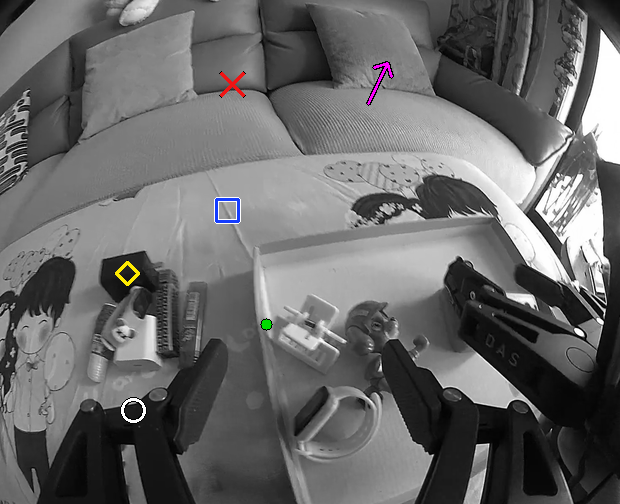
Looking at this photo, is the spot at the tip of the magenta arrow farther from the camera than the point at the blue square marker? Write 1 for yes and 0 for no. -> 1
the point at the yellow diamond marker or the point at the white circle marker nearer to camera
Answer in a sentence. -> The point at the white circle marker sits closer.
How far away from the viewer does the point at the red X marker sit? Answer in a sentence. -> I'd estimate 28.7 inches.
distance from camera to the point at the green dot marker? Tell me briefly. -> 7.4 inches from the camera.
